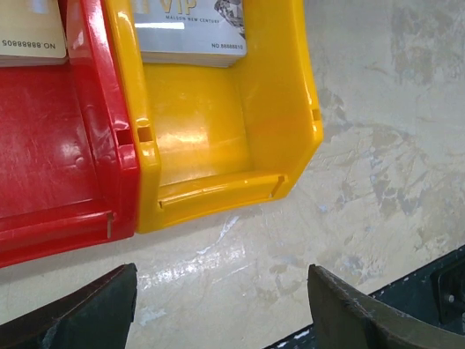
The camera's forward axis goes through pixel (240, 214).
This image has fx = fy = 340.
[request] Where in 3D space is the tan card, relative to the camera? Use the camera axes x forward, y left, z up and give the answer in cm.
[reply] (18.2, 11.6, 10.0)
